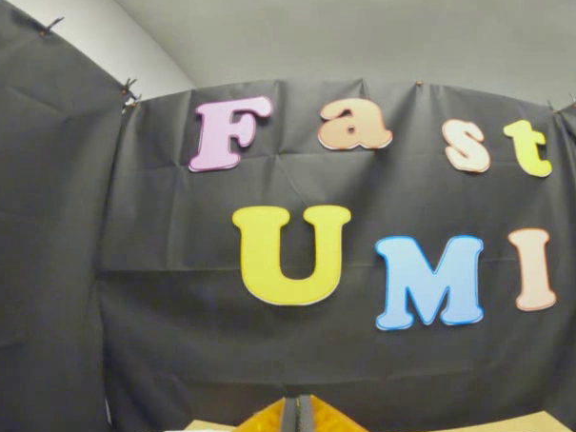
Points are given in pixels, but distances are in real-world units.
The point at x=293, y=368 and the point at x=321, y=137 are 88.3 centimeters apart.
The point at x=285, y=154 and the point at x=80, y=223 are 78.9 centimeters apart.
The point at x=121, y=108 and the point at x=216, y=234 are 87.4 centimeters apart.
Given the point at x=321, y=137 and the point at x=293, y=368, the farther one from the lens is the point at x=321, y=137.
Seen from the camera, the point at x=197, y=252 lies at a depth of 96.0 centimeters.
